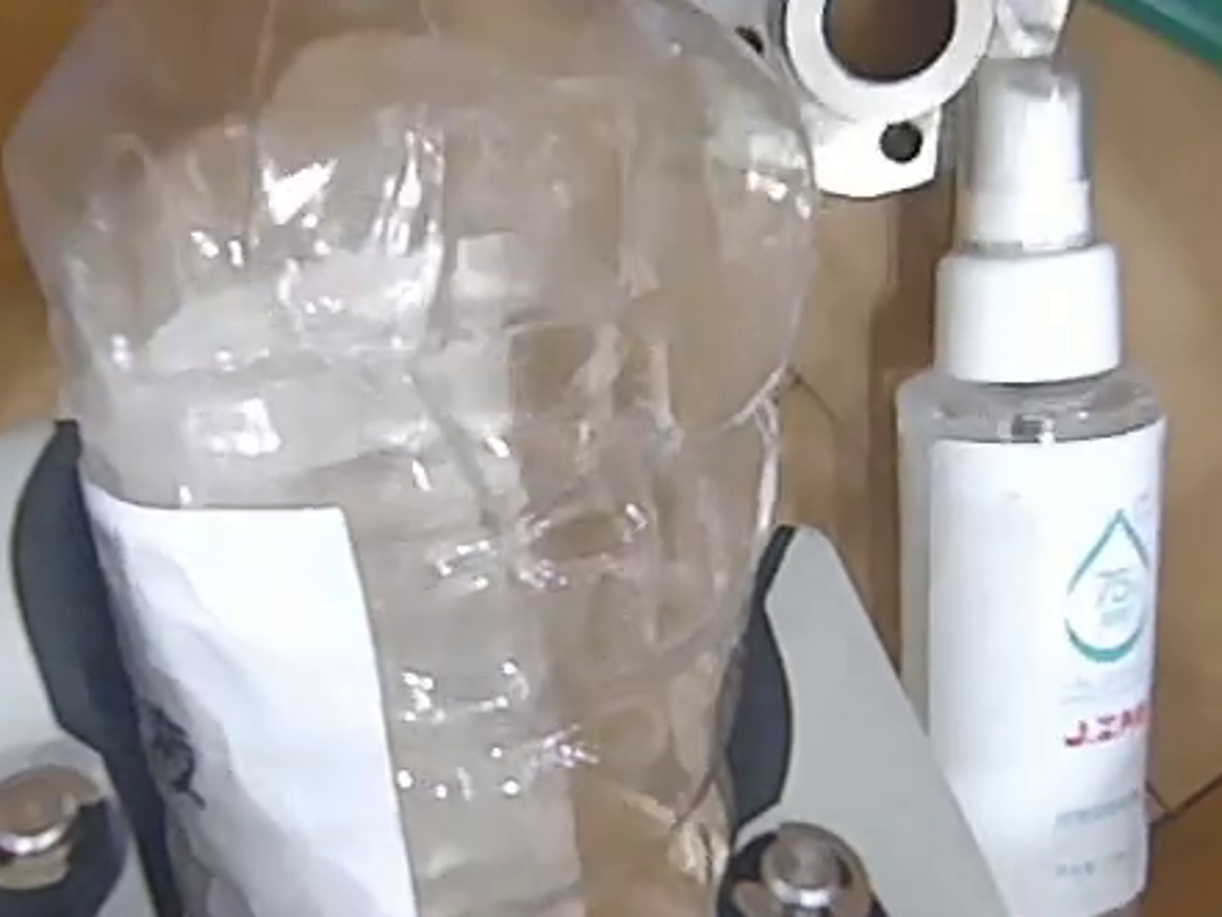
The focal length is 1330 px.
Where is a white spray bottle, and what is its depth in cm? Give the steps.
Position in the image: (1026, 439)
Opposite edges: (904, 505), (1159, 505)
Span in the image = 1159 - 904 = 255 px
Actual span ~ 3.8 cm
Depth = focal length * actual span / span in the image = 1330 * 3.8 / 255 = 19.8 cm
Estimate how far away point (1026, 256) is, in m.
0.19
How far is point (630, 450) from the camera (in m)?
0.10
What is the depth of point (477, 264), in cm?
9.0
